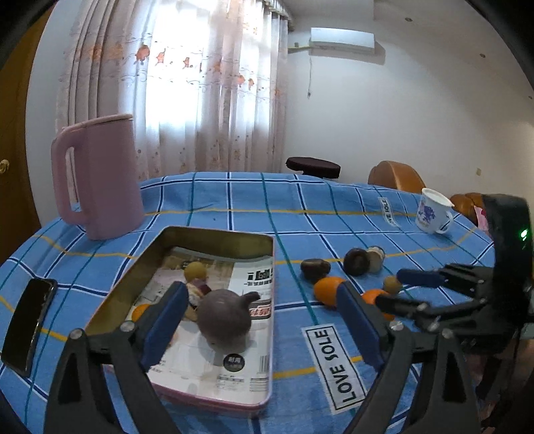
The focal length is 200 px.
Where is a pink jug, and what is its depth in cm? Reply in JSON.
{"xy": [112, 211], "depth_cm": 28.6}
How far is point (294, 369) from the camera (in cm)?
14.5
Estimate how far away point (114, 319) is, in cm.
14.4
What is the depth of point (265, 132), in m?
2.012
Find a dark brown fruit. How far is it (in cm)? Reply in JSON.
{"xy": [314, 268], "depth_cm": 23.8}
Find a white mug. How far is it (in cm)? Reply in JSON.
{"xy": [434, 208], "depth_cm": 36.7}
